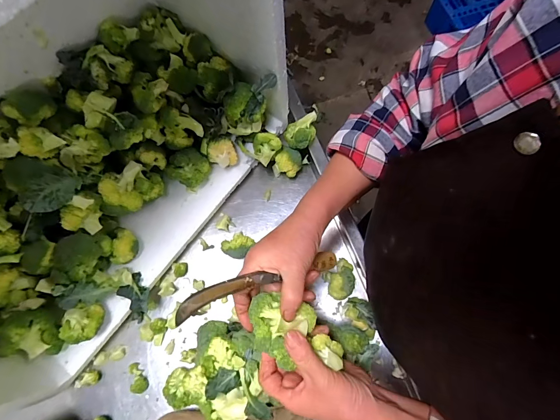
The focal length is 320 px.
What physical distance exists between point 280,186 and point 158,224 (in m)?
0.21

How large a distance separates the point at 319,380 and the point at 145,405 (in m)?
0.32

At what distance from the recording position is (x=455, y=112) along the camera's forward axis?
0.25 m

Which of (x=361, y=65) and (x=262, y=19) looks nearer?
(x=262, y=19)

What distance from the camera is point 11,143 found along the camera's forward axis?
37.9cm

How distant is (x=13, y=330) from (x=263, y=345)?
33.4 centimetres

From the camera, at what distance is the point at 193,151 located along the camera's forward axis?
1.629 feet

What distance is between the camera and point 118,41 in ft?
1.43

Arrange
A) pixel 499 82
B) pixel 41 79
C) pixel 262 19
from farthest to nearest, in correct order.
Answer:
1. pixel 41 79
2. pixel 262 19
3. pixel 499 82

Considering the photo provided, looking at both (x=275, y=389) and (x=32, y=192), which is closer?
(x=275, y=389)

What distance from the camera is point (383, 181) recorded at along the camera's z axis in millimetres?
323

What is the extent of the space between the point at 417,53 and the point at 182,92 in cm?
30.9

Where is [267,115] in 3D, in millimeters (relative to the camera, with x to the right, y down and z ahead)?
(-21, -161, 548)

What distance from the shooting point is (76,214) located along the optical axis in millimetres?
419

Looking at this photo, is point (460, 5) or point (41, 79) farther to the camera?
point (460, 5)

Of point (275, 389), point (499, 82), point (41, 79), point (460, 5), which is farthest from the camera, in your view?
point (460, 5)

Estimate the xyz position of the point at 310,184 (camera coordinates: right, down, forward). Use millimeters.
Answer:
(53, -46, 567)

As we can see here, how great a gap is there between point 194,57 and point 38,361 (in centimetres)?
47.4

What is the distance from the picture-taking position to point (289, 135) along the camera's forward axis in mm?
535

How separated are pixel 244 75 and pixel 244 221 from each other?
23.1 cm

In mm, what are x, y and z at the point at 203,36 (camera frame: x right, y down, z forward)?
(-110, -250, 465)

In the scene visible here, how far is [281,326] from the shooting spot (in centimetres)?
32.3

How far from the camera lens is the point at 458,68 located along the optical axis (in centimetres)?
28.6
